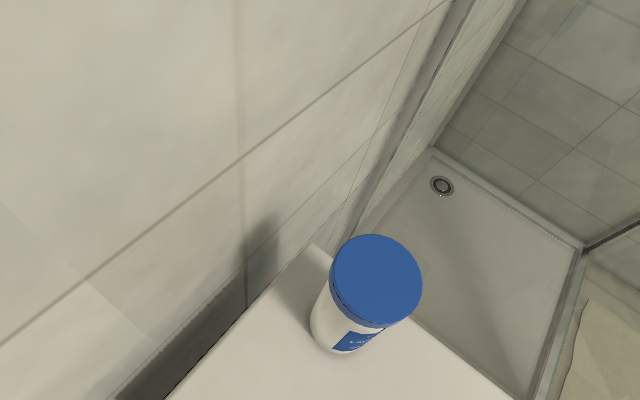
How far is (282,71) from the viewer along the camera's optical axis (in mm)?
239

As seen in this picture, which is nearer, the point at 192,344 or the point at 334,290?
the point at 334,290

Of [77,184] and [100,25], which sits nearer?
[100,25]

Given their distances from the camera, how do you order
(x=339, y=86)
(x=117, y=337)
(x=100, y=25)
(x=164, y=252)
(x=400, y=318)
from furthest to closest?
(x=339, y=86) → (x=117, y=337) → (x=164, y=252) → (x=400, y=318) → (x=100, y=25)

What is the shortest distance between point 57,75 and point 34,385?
0.688 ft

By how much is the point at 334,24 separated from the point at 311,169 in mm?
191

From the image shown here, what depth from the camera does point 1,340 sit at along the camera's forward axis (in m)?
0.18

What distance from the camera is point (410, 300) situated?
0.24 m

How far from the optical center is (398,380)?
0.34 metres

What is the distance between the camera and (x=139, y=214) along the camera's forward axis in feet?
0.68

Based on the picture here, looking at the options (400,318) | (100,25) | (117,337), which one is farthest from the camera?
(117,337)

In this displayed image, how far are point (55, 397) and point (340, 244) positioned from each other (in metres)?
0.89

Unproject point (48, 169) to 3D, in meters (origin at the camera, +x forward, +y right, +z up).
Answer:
(0.141, -0.107, 0.012)

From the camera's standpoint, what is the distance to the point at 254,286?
0.55 meters

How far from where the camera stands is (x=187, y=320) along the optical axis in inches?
15.31

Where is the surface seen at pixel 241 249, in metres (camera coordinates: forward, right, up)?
(0.393, -0.086, -0.054)

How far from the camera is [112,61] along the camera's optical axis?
0.14 m

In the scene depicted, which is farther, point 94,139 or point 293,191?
point 293,191

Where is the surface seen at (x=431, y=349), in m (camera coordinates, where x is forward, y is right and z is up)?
(0.362, 0.113, -0.152)

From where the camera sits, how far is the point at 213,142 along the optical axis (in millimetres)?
223

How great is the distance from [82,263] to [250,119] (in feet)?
0.43

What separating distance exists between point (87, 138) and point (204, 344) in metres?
0.44
